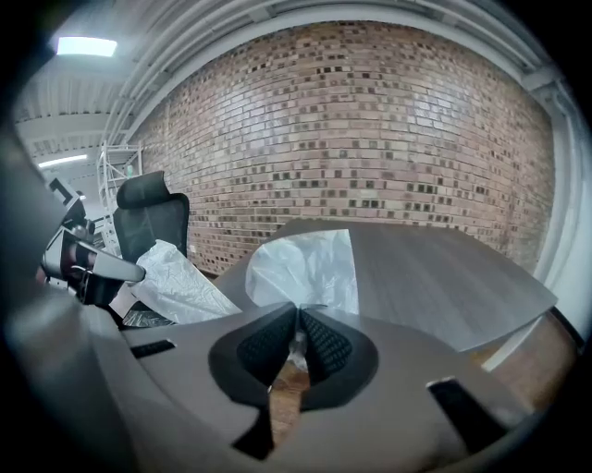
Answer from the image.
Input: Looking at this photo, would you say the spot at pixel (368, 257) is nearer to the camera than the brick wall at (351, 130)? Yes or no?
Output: Yes
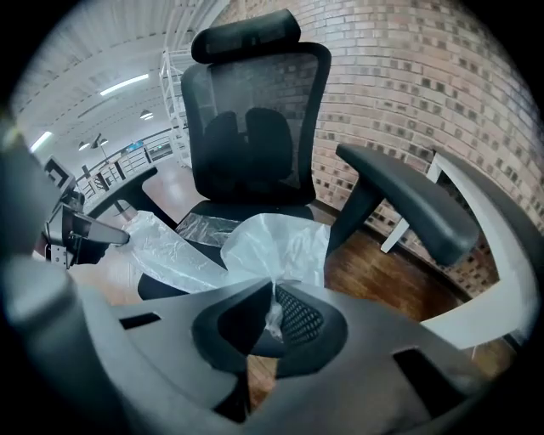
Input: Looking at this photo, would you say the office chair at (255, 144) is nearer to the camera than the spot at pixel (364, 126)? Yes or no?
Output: Yes
